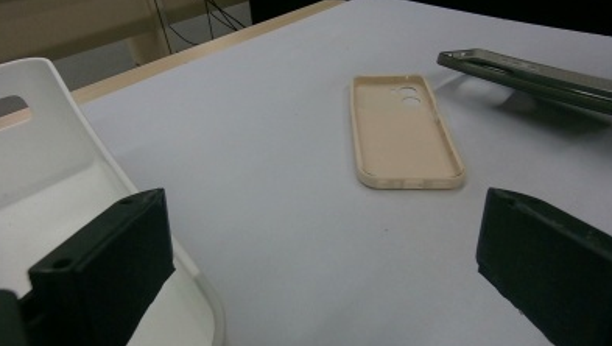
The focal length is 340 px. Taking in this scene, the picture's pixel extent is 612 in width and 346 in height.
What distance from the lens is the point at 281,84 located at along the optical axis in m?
0.399

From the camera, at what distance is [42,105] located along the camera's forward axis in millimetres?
242

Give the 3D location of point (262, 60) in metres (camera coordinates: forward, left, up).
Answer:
(0.451, 0.058, 0.151)

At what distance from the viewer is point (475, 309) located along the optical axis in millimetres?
192

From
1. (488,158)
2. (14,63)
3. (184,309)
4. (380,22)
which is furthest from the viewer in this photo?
(380,22)

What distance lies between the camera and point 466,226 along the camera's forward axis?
237 millimetres

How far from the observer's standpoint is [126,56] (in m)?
2.097

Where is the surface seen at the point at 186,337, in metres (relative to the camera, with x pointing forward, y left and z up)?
(0.183, 0.066, -0.091)

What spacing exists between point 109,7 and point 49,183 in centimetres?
146.9

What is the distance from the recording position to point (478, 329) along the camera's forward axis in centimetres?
18.4

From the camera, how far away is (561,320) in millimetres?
71

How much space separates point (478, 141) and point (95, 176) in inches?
13.22

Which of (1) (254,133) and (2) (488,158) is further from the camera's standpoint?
(1) (254,133)

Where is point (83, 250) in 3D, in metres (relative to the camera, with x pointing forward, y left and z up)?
(0.062, 0.042, -0.015)

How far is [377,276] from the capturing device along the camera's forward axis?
0.210 meters

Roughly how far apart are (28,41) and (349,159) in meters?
1.570

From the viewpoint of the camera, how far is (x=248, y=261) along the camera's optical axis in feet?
0.722

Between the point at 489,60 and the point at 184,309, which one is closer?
the point at 184,309

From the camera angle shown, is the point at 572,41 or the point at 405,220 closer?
the point at 405,220

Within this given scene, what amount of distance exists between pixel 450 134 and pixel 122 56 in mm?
2327

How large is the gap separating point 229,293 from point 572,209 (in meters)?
0.246

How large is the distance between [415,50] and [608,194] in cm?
27.5

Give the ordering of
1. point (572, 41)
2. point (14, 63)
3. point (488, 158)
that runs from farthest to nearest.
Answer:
point (572, 41), point (488, 158), point (14, 63)
